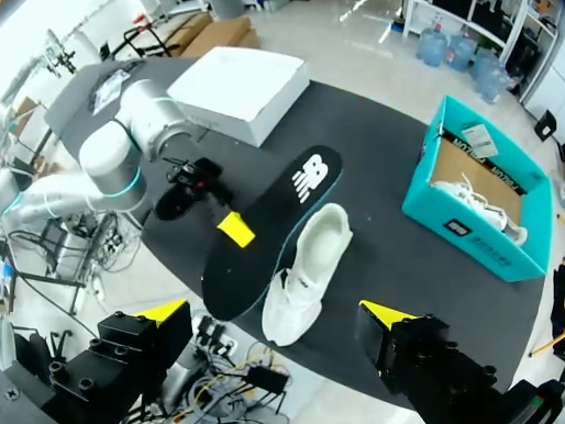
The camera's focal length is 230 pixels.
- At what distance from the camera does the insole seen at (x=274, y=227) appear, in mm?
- 269mm
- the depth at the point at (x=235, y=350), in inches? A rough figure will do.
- 39in
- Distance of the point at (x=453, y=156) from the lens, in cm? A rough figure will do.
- 51cm
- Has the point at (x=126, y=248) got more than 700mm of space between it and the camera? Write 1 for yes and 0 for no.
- 1
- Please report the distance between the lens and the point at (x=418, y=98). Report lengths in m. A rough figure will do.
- 1.53m
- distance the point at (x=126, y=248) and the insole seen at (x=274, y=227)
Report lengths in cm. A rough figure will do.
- 164cm
